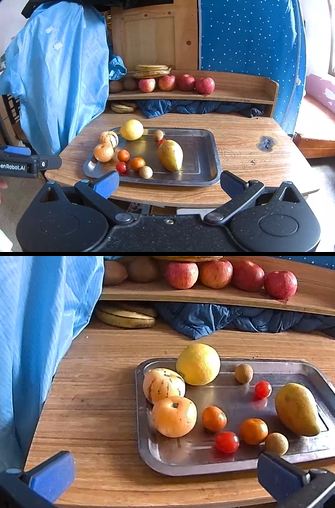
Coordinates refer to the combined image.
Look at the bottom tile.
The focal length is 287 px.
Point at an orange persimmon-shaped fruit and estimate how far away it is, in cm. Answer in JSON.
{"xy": [174, 416], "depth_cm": 28.7}
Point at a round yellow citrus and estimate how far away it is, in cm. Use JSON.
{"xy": [198, 364], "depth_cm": 35.7}
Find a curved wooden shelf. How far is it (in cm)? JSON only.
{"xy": [329, 298], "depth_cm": 57.7}
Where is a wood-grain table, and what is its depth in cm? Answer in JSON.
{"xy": [94, 410], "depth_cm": 33.5}
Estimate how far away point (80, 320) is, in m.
0.483
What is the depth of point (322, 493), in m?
0.076
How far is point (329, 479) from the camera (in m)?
0.084
